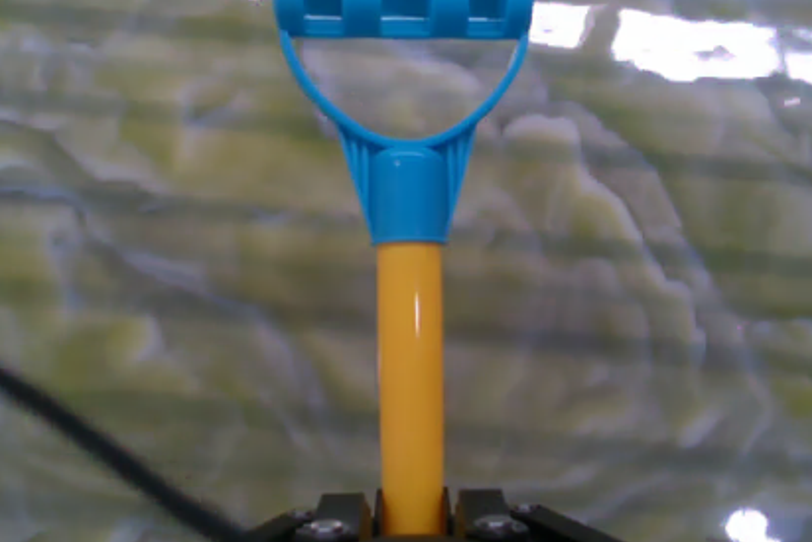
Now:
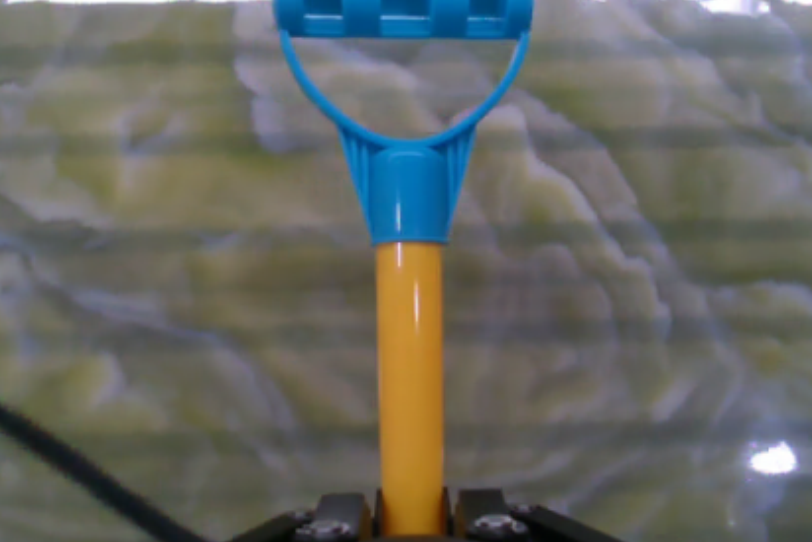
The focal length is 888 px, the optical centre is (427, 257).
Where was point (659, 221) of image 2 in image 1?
[703, 248]
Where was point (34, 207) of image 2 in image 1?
[94, 166]
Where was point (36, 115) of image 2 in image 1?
[105, 77]
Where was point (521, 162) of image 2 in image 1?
[572, 175]
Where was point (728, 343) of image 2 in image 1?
[760, 376]
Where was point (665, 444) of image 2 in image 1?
[688, 467]
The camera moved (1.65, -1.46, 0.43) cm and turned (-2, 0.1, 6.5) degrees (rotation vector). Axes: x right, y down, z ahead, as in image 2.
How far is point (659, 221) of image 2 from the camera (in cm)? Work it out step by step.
Same point in image 1: (703, 248)
Lens distortion: small
Corrected for the turn = (703, 248) rotated by (2, -0.1, -6.5) degrees = (697, 186)
Shift in x = 697 - 659 = 38 px
Pixels from centre = 697 - 427 = 270 px
Depth = (focal length · move right - pixels from centre · move ahead) / shift = (888 · 1.65 - 270 · 0.43) / 38 = (1465.2 - 116.1) / 38 = 1349.1 / 38 = 35.5 cm
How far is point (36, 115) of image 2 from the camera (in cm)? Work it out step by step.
Same point in image 1: (105, 77)
Lens distortion: small
Corrected for the turn = (105, 77) rotated by (2, -0.1, -6.5) degrees = (81, 83)
Shift in x = 81 - 36 = 45 px
Pixels from centre = 81 - 427 = -346 px
Depth = (focal length · move right - pixels from centre · move ahead) / shift = (888 · 1.65 - (-346) · 0.43) / 45 = (1465.2 - (-148.78)) / 45 = 1613.98 / 45 = 35.9 cm
